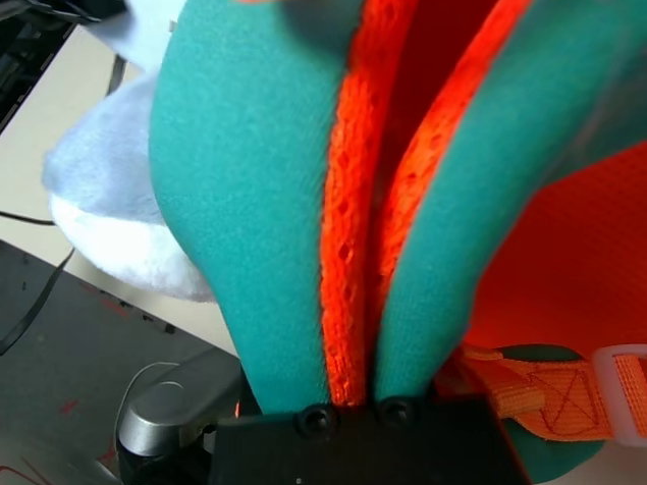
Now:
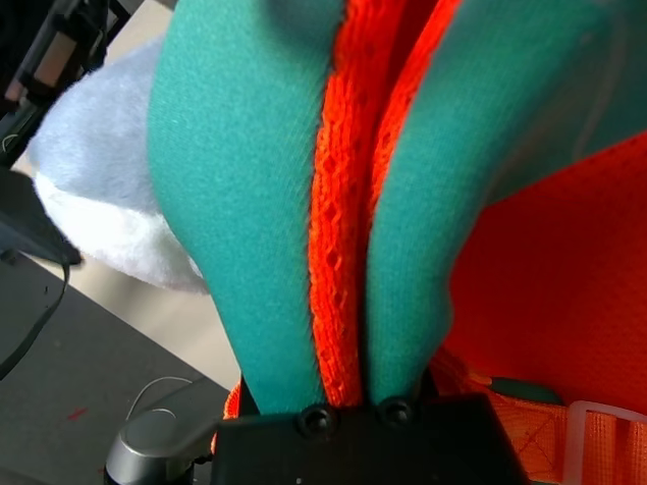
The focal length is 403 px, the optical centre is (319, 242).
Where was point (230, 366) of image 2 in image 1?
hidden
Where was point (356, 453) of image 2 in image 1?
on the gripper
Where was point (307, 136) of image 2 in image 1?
moved
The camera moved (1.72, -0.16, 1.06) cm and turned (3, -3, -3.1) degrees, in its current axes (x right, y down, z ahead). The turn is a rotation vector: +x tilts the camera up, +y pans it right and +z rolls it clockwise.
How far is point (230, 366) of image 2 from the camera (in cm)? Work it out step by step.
Same point in image 1: hidden, so can't triangulate
Estimated depth: about 33.7 cm
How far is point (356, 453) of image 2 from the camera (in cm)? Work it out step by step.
Same point in image 1: it moves with the camera, so can't triangulate
Estimated depth: about 6.4 cm
